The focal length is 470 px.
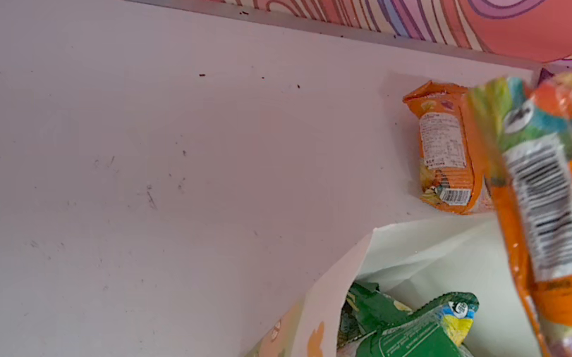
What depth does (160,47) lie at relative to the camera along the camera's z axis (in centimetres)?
52.7

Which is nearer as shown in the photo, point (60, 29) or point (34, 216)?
point (34, 216)

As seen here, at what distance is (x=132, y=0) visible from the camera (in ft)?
1.850

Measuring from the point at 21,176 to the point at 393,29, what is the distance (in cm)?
43.7

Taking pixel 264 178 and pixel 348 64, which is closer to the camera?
pixel 264 178

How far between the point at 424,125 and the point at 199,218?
0.241 meters

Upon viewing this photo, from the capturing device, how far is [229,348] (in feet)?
1.295

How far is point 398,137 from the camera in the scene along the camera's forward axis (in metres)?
0.534

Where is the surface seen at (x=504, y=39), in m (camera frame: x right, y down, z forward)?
(0.315, -0.189, 0.649)

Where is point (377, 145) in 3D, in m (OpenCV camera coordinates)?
(0.105, -0.034, 0.523)

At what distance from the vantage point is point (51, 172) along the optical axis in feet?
1.453

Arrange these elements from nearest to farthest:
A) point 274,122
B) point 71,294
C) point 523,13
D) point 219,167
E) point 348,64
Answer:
point 71,294 < point 219,167 < point 274,122 < point 348,64 < point 523,13

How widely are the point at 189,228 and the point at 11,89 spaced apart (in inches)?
7.13

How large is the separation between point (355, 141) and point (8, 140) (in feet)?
0.983

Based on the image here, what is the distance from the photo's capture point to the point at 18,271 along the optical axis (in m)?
0.402

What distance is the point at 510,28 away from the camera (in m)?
0.635

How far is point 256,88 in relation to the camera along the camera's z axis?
526 millimetres

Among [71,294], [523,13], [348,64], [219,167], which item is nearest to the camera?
[71,294]

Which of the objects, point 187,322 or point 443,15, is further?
point 443,15

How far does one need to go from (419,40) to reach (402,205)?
260 millimetres

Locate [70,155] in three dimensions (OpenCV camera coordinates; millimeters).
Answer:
(-170, -14, 454)

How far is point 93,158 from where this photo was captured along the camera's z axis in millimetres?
456

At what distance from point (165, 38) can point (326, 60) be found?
6.57 inches
